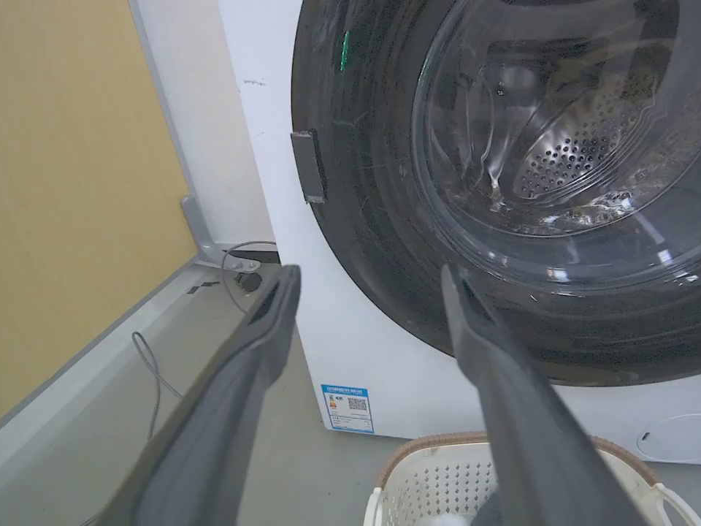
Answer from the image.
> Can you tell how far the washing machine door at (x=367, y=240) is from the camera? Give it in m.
About 0.34 m.
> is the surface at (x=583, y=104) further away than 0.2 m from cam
yes
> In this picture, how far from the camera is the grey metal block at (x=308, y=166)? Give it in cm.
Estimated at 31 cm.
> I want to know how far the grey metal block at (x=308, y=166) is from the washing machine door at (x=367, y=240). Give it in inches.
Roughly 3 in in a straight line.
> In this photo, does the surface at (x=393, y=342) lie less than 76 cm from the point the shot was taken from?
yes
